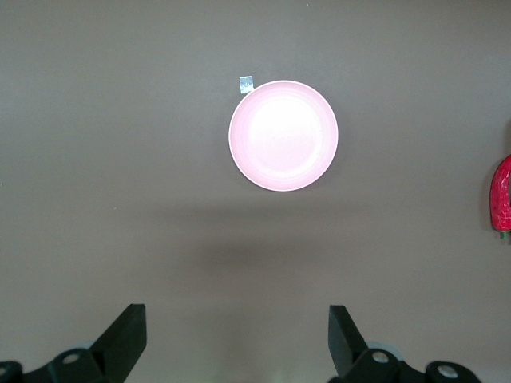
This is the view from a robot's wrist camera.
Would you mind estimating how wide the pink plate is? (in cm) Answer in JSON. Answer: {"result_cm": 20.0}
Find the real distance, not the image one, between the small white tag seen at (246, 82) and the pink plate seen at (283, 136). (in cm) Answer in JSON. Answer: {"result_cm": 11.9}
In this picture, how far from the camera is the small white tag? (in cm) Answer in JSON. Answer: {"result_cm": 56.3}
